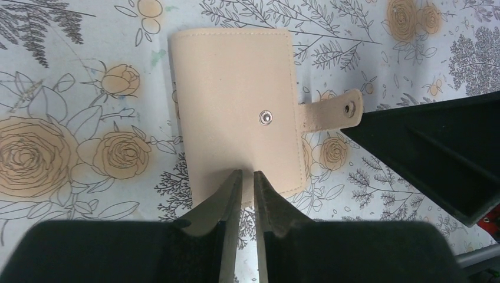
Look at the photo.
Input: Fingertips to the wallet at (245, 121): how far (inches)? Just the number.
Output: 1.3
